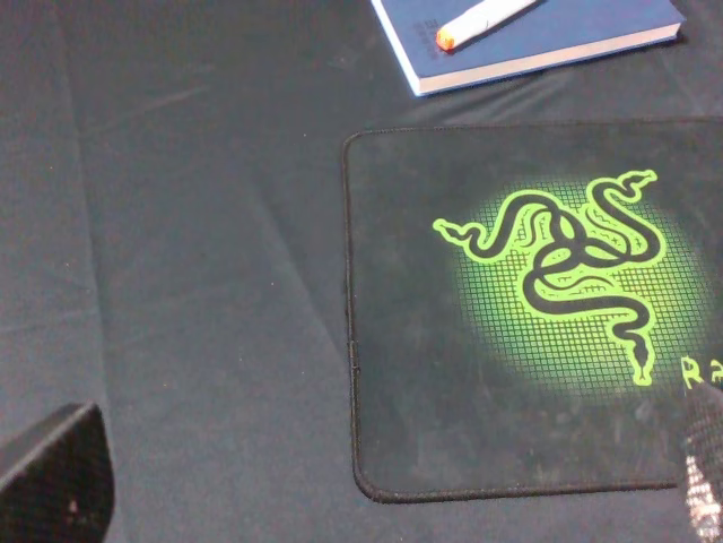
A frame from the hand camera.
**Depth check: is the spot near (192, 283) in front of the notebook near (588, 28) from the camera's point of view? Return JSON.**
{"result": true}

**What's the depth of the spot at pixel (23, 397) in this frame, in centimetres? Return JSON.**
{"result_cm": 36.2}

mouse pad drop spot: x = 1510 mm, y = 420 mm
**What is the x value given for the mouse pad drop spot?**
1510 mm

**Depth check: which is nearer the camera, the spot at pixel (409, 279) or the spot at pixel (472, 41)? Return JSON.**
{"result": "spot at pixel (409, 279)"}

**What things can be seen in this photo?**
A black mouse pad with a green snake logo, a blue book, a white pen-like object with an orange end, a dark cloth, and parts of what looks like a gripper at the edges.

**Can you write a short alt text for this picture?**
A black mouse pad with a green three-snake logo lies on a dark cloth near a blue book with a white pen-like object on it.

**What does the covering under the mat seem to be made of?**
It seems to be made of dark, slightly creased fabric.

